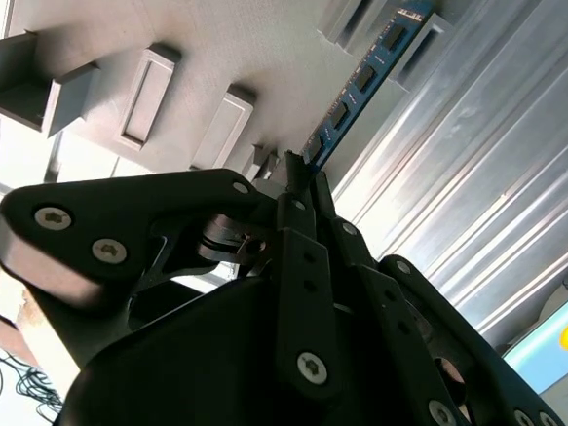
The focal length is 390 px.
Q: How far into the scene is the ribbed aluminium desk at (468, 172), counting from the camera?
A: 255 millimetres.
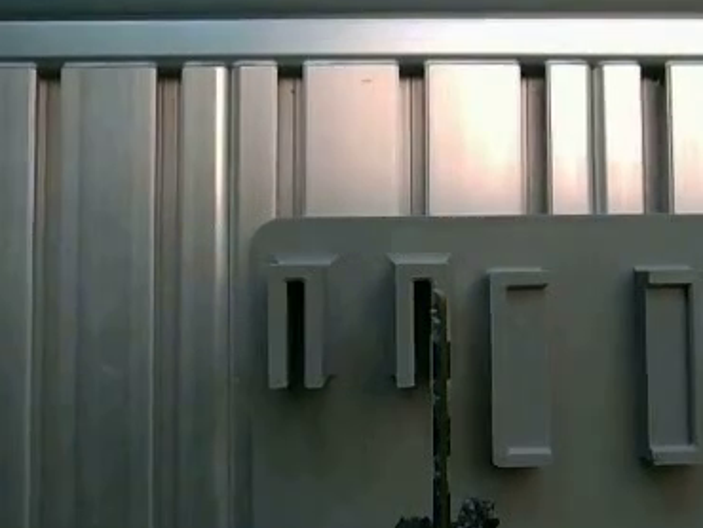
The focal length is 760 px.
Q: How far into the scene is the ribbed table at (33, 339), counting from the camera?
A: 245 millimetres.
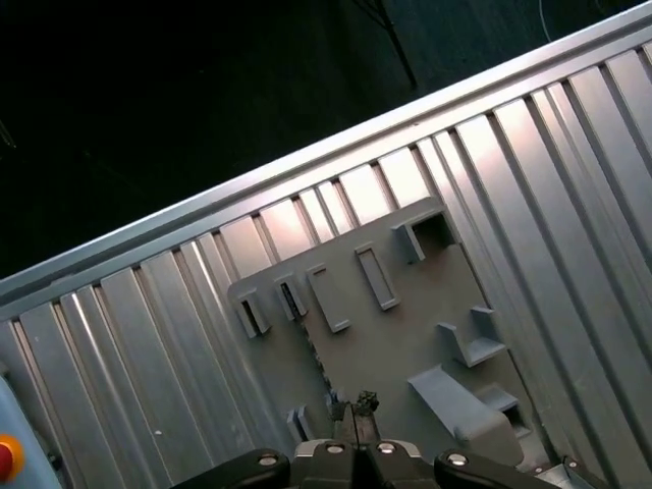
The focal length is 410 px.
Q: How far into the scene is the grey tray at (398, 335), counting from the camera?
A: 359 millimetres.
